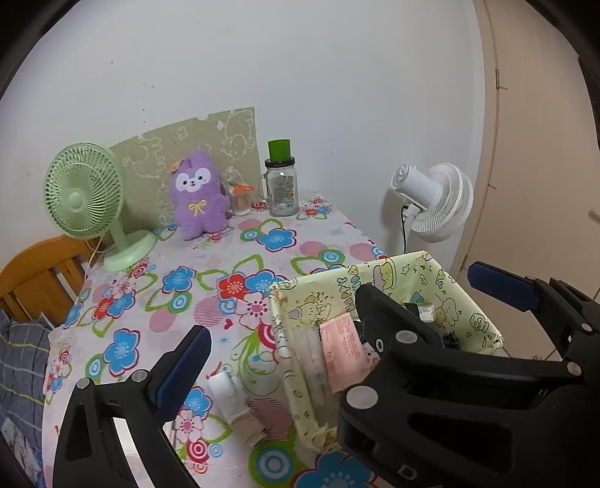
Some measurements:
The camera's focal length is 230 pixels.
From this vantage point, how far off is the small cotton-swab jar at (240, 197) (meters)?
0.567 meters
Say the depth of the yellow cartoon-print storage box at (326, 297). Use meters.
0.249 meters
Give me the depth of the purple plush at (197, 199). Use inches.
19.3 inches
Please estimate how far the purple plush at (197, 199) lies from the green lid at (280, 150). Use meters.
0.224 meters
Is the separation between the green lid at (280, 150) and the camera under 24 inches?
yes
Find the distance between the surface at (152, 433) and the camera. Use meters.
0.043 meters
